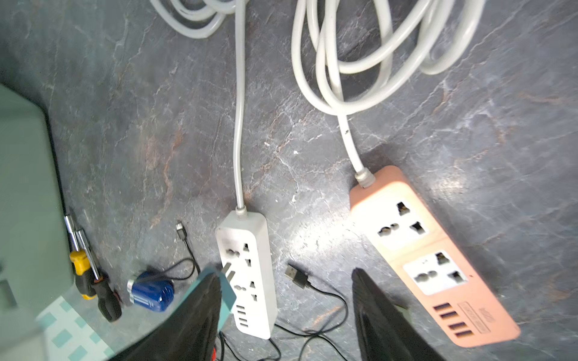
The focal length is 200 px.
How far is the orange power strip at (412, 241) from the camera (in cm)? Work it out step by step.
Actual size: about 16.2 cm
Endpoints: (370, 186), (489, 343)
Size in pixels = sqrt((489 - 370)^2 + (343 - 186)^2) = 197 px
Distance from the camera = focal length * actual size / size in pixels = 200 * 16.2 / 197 = 16.4 cm
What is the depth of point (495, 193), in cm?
15.8
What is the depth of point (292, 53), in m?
0.155
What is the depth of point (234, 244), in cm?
22.0
